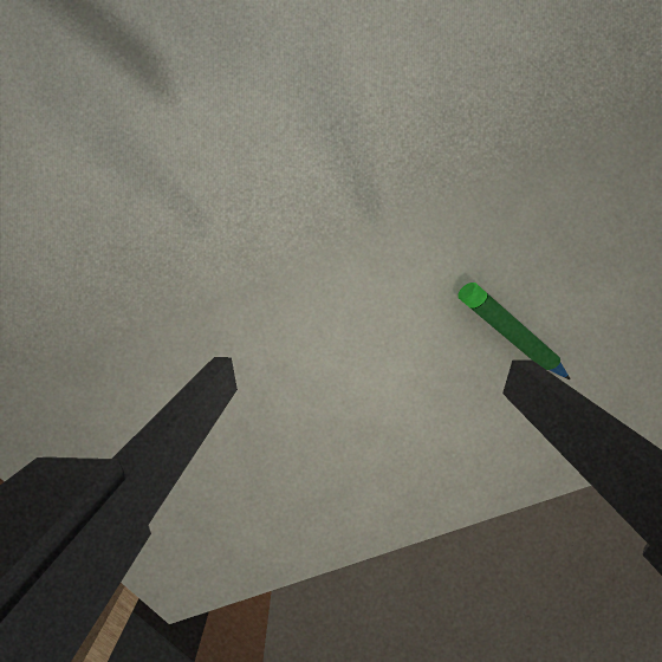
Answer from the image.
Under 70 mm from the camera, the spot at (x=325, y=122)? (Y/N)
N.
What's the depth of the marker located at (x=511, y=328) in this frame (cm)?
20.5 cm.
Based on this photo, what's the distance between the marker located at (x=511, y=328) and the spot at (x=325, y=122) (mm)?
207 mm.
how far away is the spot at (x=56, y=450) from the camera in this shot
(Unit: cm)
23.4 cm.
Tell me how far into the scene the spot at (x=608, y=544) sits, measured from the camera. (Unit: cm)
44.0 cm.
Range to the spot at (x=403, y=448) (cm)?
26.0 cm.
